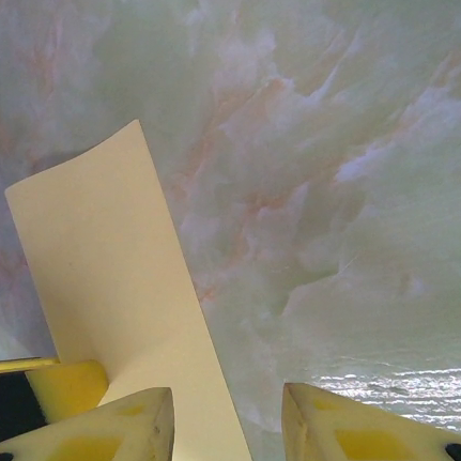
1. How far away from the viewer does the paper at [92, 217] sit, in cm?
19.9 cm
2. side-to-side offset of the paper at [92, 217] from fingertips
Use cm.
Left: 6.3 cm
